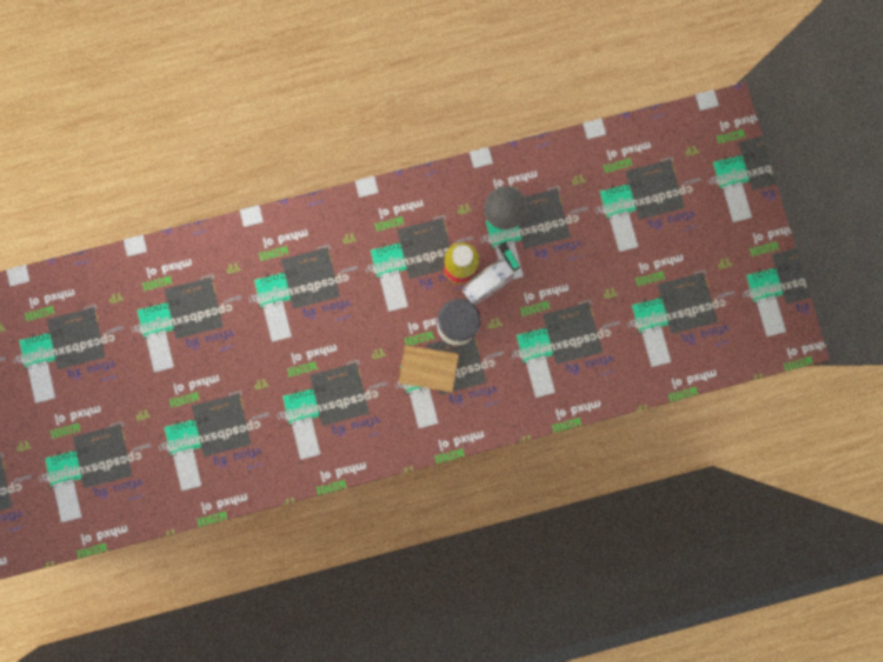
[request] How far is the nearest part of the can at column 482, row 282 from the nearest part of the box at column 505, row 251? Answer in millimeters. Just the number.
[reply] 8
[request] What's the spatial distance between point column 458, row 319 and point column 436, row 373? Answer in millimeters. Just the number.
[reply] 139
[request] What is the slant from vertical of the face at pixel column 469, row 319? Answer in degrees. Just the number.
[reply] 89
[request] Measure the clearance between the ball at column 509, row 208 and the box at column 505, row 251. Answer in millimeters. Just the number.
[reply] 18
